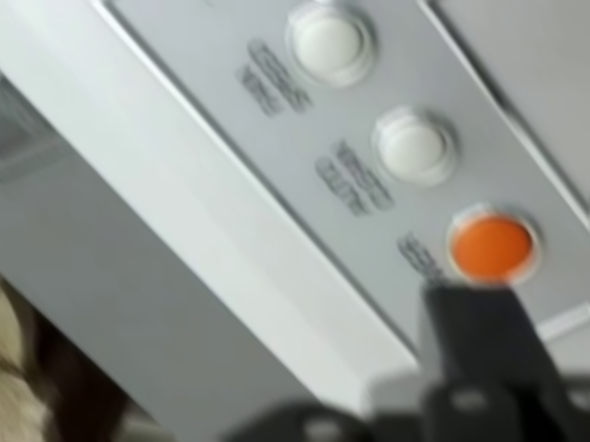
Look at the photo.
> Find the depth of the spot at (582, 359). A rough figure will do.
That's 9 inches.
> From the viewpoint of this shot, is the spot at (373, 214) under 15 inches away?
Yep.
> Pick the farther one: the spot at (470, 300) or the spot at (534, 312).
the spot at (534, 312)
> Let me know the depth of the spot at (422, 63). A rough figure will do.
Maybe 7 inches.
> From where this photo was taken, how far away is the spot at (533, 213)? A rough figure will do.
Estimated at 8 inches.
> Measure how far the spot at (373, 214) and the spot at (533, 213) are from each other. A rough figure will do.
1 inch
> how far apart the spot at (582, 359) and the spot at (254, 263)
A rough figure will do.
3 inches or so.
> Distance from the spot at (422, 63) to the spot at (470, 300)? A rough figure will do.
2 inches
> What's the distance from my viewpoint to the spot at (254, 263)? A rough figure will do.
Its depth is about 8 inches.
